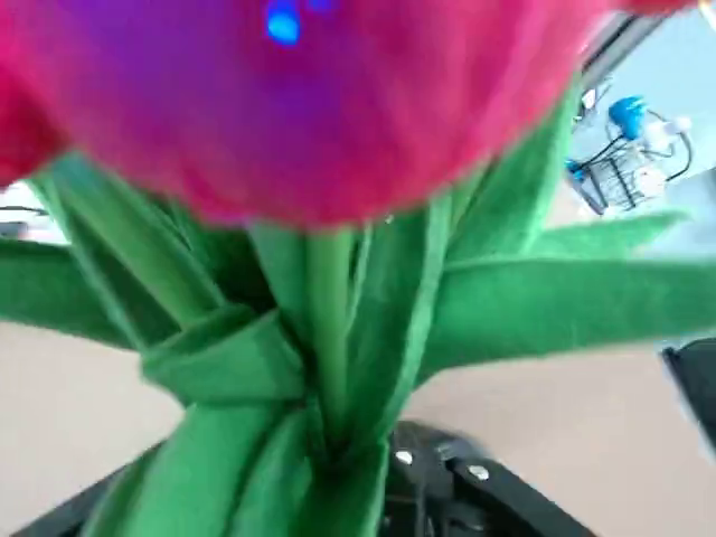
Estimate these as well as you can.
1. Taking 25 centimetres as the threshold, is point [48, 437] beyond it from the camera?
Yes
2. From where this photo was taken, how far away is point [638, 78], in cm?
167.1 centimetres
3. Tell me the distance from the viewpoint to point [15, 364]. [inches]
21.7 inches
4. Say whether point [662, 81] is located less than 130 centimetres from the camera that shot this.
No
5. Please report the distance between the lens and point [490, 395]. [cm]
65.2 centimetres
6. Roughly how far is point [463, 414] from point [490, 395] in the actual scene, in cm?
5.2 centimetres
